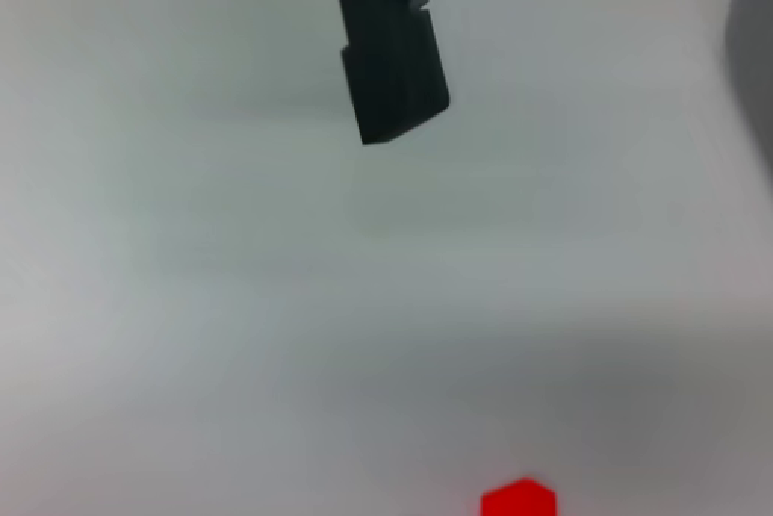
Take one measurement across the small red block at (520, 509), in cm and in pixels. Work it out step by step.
Real span ~ 1.8 cm
Edge pixels: (480, 509), (557, 509)
Span in pixels = 557 - 480 = 77 px
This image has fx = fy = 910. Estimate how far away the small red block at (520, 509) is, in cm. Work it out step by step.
Distance from the camera = focal length * real span / span in pixels = 910 * 1.8 / 77 = 21.3 cm
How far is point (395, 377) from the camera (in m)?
0.247
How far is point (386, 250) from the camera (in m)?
0.278
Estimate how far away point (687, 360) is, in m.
0.252
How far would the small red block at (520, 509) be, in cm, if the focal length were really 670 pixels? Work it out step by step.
Distance from the camera = focal length * real span / span in pixels = 670 * 1.8 / 77 = 15.7 cm
